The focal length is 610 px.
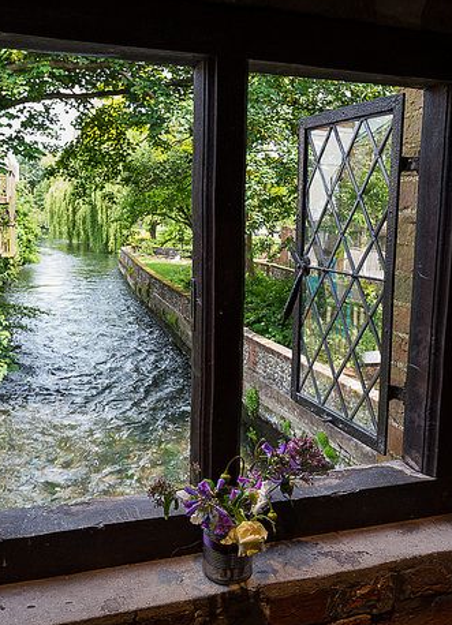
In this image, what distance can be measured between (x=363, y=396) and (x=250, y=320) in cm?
516

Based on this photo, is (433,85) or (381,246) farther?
(381,246)

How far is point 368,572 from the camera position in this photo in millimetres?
1473

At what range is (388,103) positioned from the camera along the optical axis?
7.29 feet

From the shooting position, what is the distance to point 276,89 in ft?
22.5

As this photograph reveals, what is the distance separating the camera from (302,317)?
3.03m

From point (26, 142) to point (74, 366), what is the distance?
124 inches

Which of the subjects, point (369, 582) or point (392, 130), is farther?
point (392, 130)

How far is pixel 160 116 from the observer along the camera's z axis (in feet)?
21.6

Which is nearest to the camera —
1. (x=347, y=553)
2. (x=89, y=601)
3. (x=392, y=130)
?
(x=89, y=601)

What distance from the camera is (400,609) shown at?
1524 mm

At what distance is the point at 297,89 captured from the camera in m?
6.82

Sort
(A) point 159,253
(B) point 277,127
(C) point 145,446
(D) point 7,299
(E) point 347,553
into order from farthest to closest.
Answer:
1. (A) point 159,253
2. (D) point 7,299
3. (B) point 277,127
4. (C) point 145,446
5. (E) point 347,553

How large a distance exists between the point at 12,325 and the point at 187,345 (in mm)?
2666

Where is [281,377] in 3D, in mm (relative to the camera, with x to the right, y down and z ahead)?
(508, 591, 5569)

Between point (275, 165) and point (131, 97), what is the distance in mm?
1943

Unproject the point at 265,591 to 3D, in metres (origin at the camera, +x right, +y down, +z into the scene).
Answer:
(0.09, 0.63, 1.38)

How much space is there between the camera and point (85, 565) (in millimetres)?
1381

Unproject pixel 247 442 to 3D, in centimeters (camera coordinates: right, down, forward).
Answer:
(22, 133, 623)

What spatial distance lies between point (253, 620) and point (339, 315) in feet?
5.39

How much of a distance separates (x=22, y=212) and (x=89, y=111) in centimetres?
978

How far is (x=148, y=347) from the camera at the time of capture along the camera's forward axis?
31.2 ft
